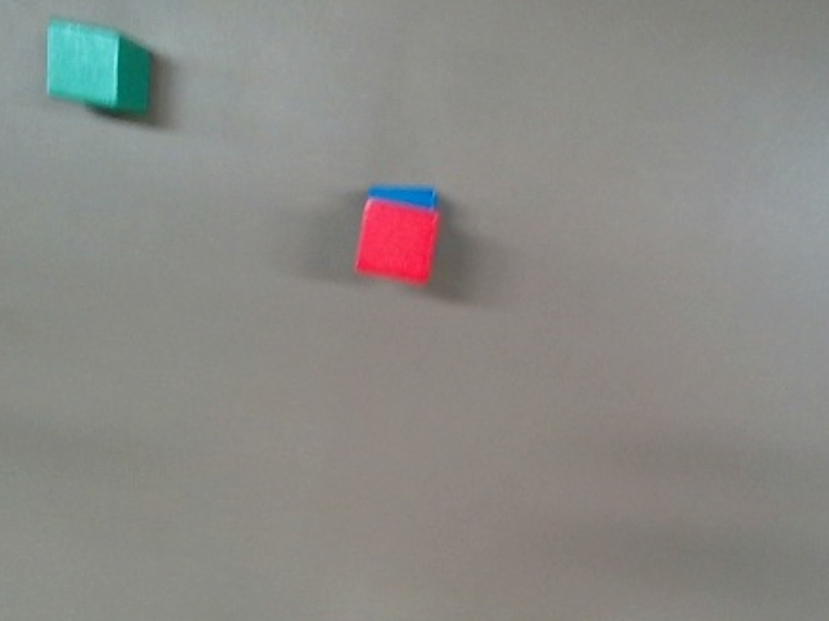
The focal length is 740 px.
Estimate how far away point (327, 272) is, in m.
0.596
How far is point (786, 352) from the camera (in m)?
0.628
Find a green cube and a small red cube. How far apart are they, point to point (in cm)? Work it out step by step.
Green cube: at (99, 67), depth ≈ 50.5 cm
Small red cube: at (399, 238), depth ≈ 51.0 cm
Gap across the image ≈ 24.0 cm
Depth gap = 51.0 − 50.5 = 0.5 cm
Total distance = √(gap across the image² + depth gap²) = √(24.0² + 0.5²) = 24.0 cm
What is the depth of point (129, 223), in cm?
58.0
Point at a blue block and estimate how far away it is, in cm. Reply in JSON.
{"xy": [423, 196], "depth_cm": 54.0}
